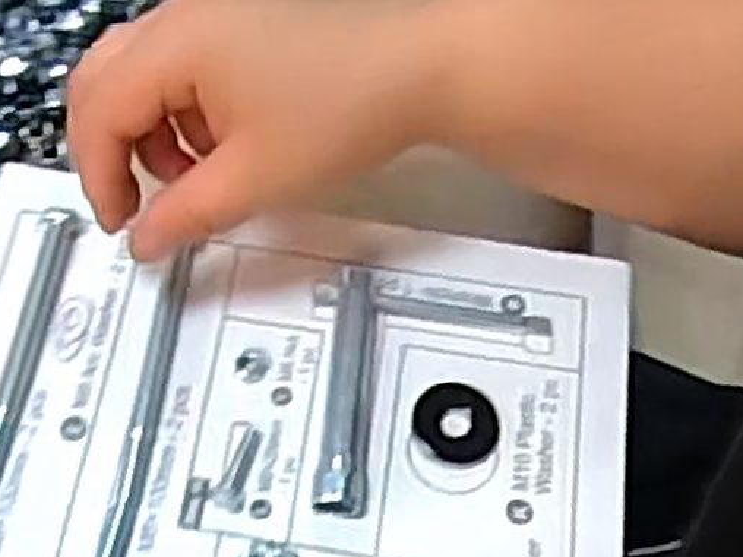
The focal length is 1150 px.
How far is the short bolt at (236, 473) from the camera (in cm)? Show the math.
Edge pixels: (249, 424), (224, 509)
Actual span across the line of sight ~ 3.0 cm
Apparent span = sqrt((249 - 224)**2 + (509 - 424)**2) = 89 px
Distance = focal length * actual span / apparent span = 1150 * 3.0 / 89 = 38.8 cm
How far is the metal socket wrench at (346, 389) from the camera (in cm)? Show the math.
Edge pixels: (358, 268), (336, 512)
Actual span across the line of sight ~ 8.5 cm
Apparent span = sqrt((358 - 336)**2 + (512 - 268)**2) = 245 px
Distance = focal length * actual span / apparent span = 1150 * 8.5 / 245 = 39.9 cm
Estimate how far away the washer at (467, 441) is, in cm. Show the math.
Edge pixels: (412, 424), (499, 424)
Actual span across the line of sight ~ 3.0 cm
Apparent span = 499 - 412 = 87 px
Distance = focal length * actual span / apparent span = 1150 * 3.0 / 87 = 39.7 cm
